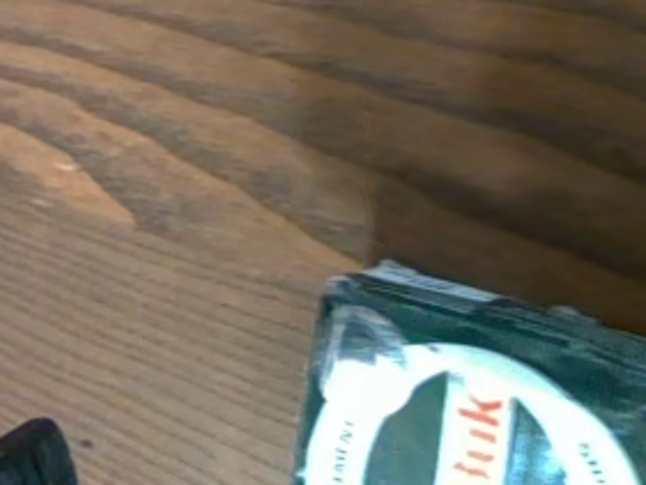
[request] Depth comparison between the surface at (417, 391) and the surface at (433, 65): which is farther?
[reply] the surface at (433, 65)
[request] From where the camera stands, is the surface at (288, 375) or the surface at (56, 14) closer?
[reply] the surface at (288, 375)
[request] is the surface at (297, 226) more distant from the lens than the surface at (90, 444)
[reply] no
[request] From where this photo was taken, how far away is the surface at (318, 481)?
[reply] 4.9 in
